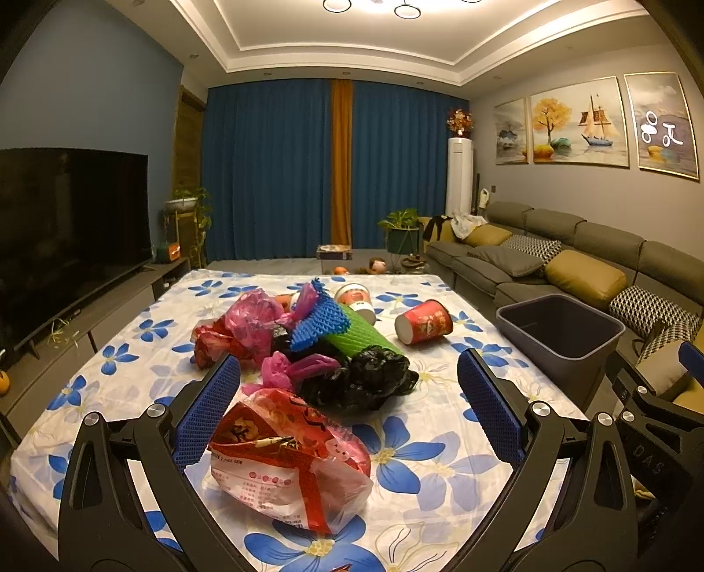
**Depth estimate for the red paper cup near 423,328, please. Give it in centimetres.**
42.5 centimetres

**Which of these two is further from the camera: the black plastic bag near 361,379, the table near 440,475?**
the black plastic bag

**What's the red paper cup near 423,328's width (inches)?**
2.5 inches

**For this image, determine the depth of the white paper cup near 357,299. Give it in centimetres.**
48.1 centimetres

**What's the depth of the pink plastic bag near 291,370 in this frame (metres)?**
0.296 metres

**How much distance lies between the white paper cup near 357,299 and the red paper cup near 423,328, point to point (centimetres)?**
12.9 centimetres

